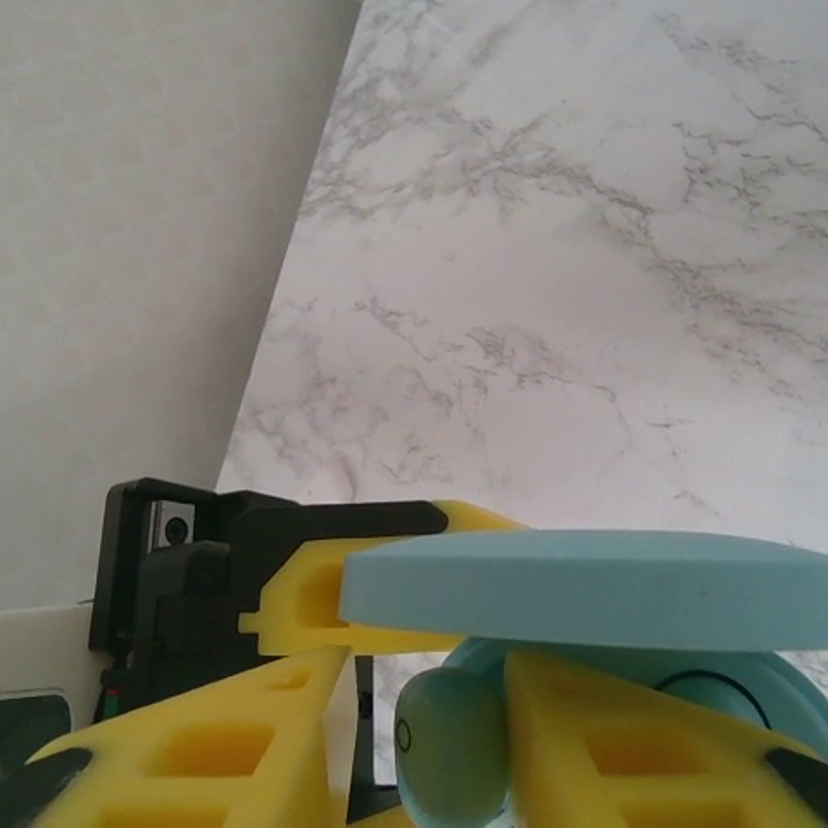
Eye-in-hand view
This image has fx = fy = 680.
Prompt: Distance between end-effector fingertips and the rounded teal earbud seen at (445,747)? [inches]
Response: The rounded teal earbud seen at (445,747) is 0.4 inches away.

